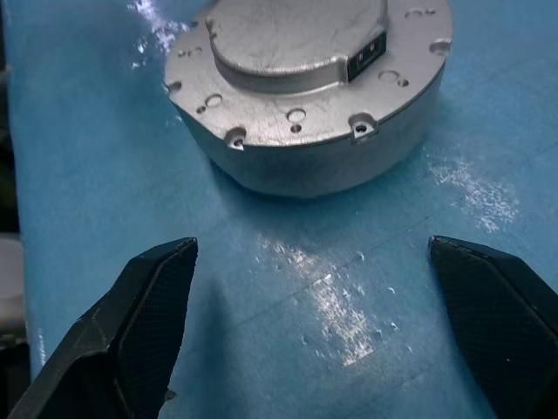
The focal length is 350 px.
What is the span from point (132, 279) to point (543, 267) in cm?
11.5

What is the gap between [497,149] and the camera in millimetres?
124

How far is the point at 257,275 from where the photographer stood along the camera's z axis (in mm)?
117

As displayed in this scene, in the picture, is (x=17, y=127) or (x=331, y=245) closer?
(x=331, y=245)

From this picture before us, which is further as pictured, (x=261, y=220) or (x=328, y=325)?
(x=261, y=220)

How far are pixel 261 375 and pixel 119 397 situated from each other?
5.2 cm

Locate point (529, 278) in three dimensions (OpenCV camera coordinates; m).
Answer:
(0.052, 0.014, 0.070)

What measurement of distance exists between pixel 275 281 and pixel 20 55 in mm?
227

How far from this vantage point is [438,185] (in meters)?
0.121

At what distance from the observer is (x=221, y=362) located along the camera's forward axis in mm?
107

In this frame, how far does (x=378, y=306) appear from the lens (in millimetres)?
106

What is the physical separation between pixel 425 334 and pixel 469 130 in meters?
0.079

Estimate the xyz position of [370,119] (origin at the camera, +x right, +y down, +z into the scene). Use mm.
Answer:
(27, -25, 94)

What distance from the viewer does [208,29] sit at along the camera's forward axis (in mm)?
119

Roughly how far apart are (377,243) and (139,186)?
99 mm

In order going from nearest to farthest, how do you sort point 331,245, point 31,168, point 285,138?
point 285,138
point 331,245
point 31,168

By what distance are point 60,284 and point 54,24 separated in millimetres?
193

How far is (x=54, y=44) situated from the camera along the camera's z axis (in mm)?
217

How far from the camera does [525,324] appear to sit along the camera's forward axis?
63mm

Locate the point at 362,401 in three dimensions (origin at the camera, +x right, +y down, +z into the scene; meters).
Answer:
(0.025, 0.053, 0.096)

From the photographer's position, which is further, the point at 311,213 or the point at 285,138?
the point at 311,213

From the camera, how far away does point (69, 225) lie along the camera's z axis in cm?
14.4

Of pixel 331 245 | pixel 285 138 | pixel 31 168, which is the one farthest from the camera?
pixel 31 168
